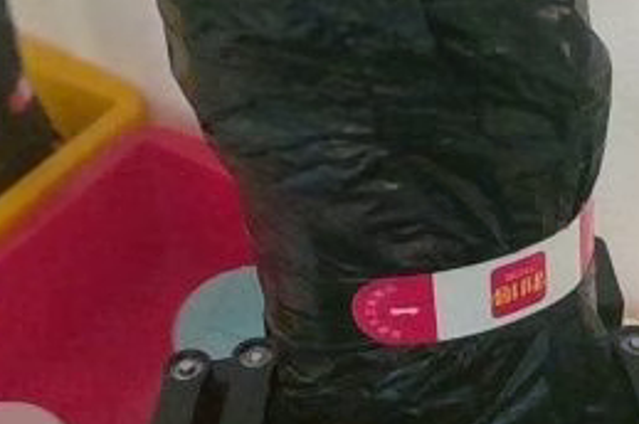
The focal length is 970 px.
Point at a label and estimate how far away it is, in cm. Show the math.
Location: (423, 306)
Edge pixels: (361, 329), (591, 249)
Size in the image = √((591 − 361)² + (329 − 249)²) = 244 px
Real size ≈ 3.1 cm
Distance = focal length × real size ÷ size in the image = 970 × 3.1 ÷ 244 = 12.3 cm
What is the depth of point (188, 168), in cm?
40.4
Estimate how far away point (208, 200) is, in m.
0.406
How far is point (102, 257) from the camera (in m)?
0.407
